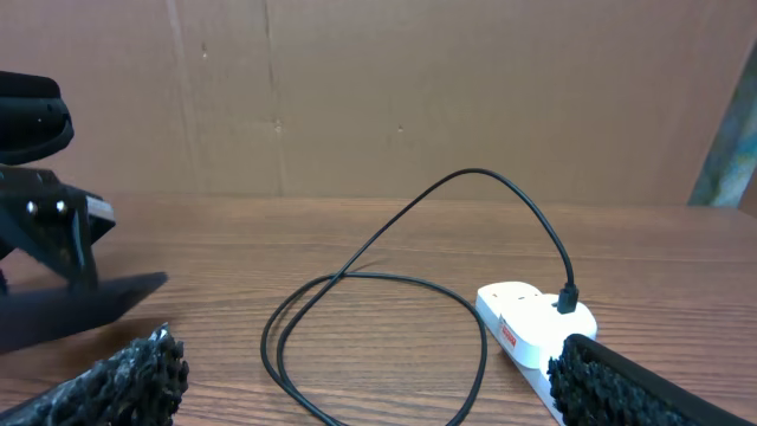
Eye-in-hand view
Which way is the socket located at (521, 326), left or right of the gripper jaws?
right
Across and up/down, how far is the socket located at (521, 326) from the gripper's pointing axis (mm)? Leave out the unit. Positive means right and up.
[111, -131]
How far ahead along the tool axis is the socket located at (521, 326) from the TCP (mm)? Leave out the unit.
159
